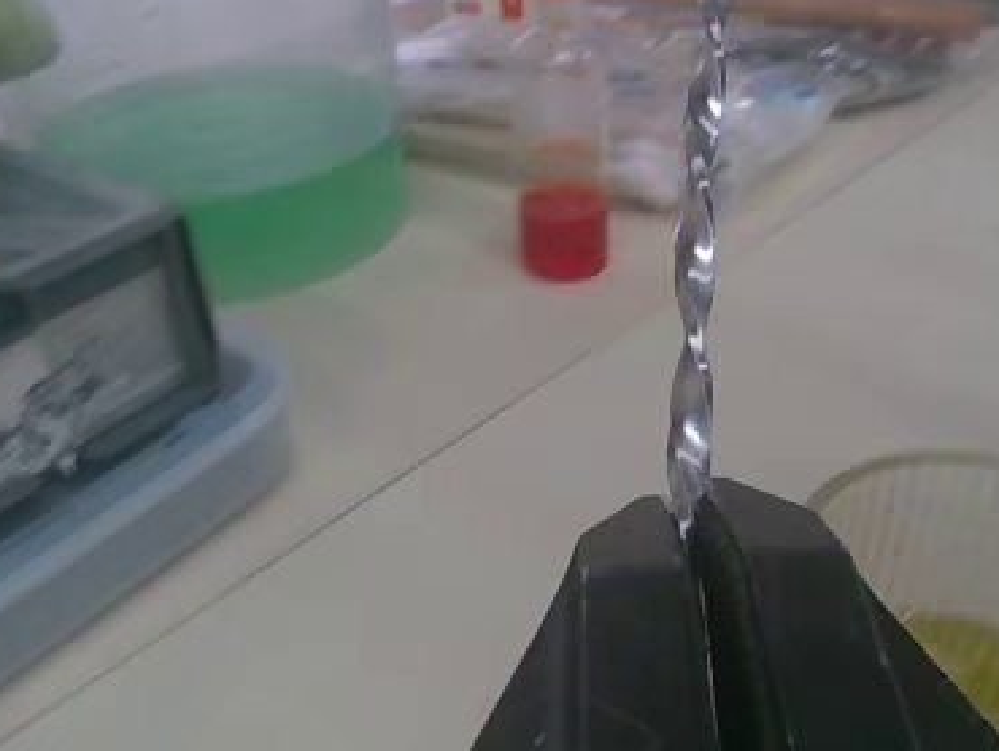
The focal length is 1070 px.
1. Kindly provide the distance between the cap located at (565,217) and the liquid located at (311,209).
102mm
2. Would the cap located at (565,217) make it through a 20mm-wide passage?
no
